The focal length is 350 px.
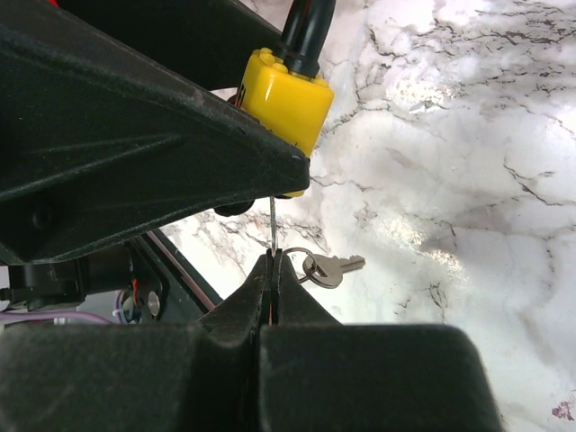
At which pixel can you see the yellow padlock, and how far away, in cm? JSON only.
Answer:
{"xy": [283, 94], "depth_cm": 9.5}

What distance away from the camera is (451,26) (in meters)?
0.18

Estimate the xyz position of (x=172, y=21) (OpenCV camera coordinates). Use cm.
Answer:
(-4.0, -6.6, 11.7)

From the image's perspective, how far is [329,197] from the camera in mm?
239

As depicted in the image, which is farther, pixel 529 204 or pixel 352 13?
pixel 352 13

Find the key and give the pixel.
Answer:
(272, 225)

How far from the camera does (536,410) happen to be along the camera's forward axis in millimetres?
158

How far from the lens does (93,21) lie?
0.378 ft

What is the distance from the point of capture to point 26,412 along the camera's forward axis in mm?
29

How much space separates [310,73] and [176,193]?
0.05m

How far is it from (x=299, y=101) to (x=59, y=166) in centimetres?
6.1

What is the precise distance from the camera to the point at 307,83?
95mm

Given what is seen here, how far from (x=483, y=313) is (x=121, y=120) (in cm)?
17.7

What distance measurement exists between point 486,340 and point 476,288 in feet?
0.08

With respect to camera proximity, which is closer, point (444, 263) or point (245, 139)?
point (245, 139)

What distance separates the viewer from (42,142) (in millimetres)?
79

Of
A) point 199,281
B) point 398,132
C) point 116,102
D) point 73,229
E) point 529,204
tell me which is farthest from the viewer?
point 199,281

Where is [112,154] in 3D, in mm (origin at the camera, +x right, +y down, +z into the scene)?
(-41, -15, 81)

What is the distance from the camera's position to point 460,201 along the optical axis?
178 millimetres
